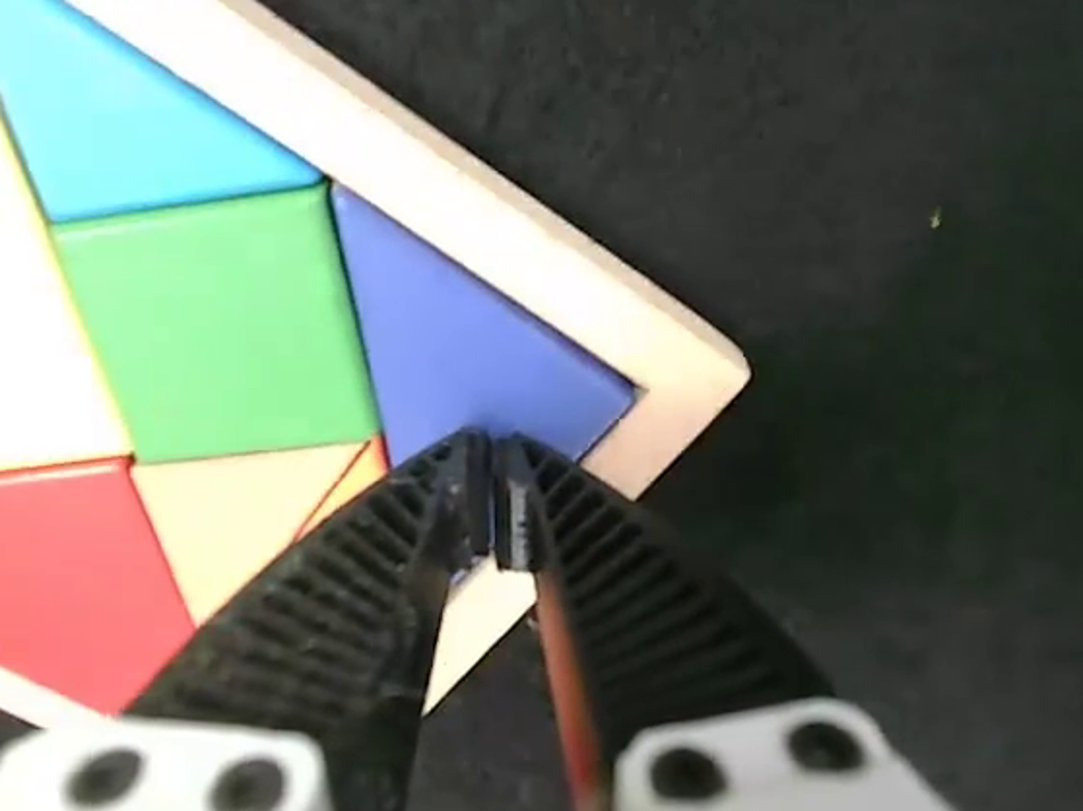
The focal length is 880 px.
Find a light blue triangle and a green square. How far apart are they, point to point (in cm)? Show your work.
Light blue triangle: pixel (115, 134), depth: about 10.7 cm
Green square: pixel (214, 303), depth: about 11.6 cm
Offset across the image: about 2.2 cm
Depth offset = 11.6 - 10.7 = 0.9 cm
Total distance = sqrt(offset across the image^2 + depth offset^2) = sqrt(2.2^2 + 0.9^2) = 2.4 cm
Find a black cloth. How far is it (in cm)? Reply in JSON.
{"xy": [864, 119], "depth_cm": 10.8}
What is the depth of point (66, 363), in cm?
12.1
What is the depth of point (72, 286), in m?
0.115
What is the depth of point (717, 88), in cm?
10.8
